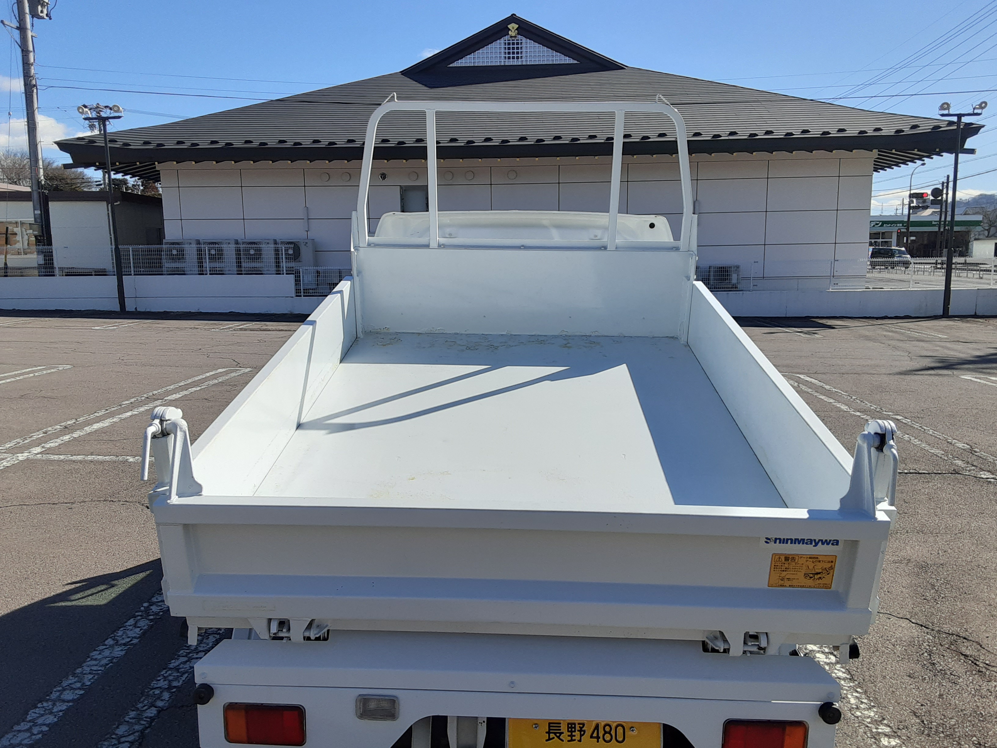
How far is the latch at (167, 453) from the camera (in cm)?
147.0
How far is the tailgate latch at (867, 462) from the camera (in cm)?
143.1
